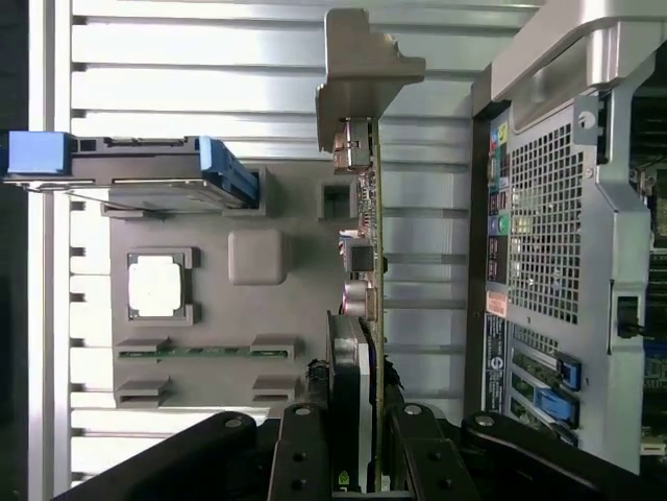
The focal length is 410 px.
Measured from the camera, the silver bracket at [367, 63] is 4.1 inches away.
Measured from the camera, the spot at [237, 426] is 3.8 inches away.
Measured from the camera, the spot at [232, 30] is 13.9 inches away.
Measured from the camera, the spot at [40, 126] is 13.9 inches away.
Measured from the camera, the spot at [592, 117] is 8.0 inches away.
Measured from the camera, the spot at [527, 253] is 10.7 inches away.
